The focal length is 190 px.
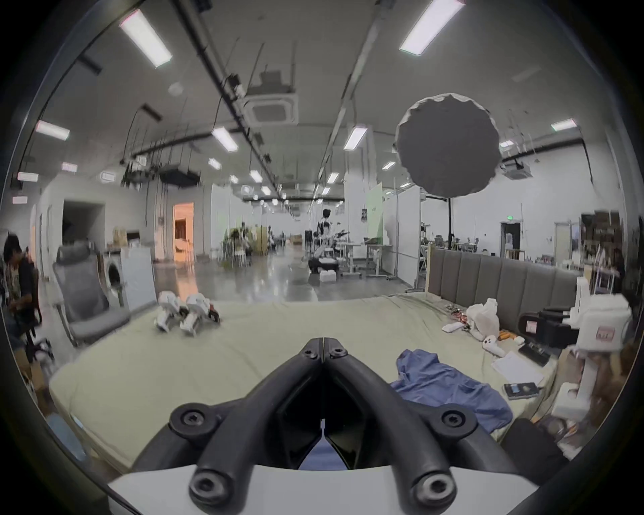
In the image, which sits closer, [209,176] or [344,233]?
[344,233]

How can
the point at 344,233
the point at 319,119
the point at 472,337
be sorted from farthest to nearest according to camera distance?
the point at 319,119 → the point at 344,233 → the point at 472,337

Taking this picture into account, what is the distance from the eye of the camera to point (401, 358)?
584 mm

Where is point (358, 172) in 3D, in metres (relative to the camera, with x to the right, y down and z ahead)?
(1.238, -2.972, 6.105)

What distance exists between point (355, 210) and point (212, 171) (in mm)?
5894

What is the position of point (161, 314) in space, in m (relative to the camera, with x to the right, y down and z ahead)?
(-0.828, 0.290, 0.717)

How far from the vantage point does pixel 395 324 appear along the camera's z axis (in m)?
0.88

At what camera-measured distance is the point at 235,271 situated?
4.71 meters

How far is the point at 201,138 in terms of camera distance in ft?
12.38

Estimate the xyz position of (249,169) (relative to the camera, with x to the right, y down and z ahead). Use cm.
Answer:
(-299.4, -365.1, 689.7)

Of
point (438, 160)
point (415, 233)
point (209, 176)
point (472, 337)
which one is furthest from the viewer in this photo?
point (209, 176)

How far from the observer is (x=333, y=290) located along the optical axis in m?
3.21

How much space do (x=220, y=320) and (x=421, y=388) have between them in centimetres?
95.8

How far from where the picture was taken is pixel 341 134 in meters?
5.96

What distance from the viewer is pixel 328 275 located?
3.75 meters

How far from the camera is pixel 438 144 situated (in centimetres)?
101.8

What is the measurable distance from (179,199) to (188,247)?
6.395ft

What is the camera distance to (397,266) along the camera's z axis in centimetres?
375.4

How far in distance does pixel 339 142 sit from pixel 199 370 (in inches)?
296.15

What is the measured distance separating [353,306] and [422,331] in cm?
46.9

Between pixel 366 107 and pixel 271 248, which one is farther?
pixel 271 248

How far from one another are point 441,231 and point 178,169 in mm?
11576
